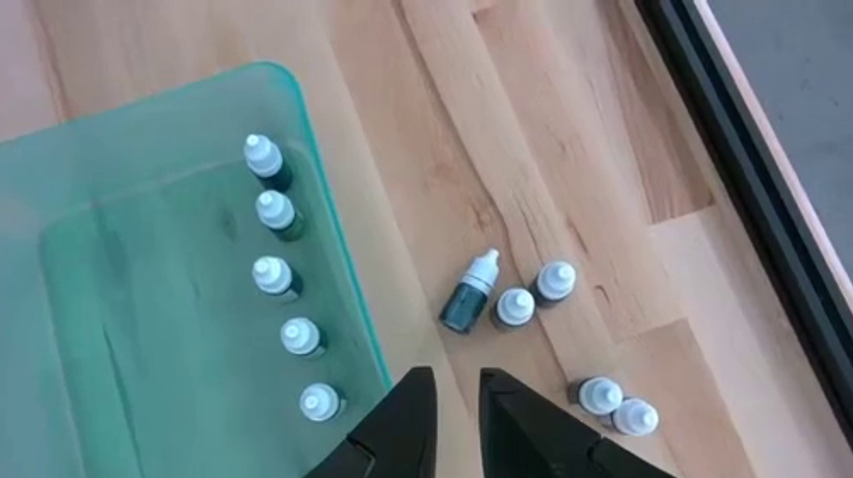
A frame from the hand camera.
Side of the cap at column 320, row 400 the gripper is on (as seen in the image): right
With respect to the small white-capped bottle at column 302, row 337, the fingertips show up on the right side of the frame.
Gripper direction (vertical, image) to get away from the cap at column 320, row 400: up.
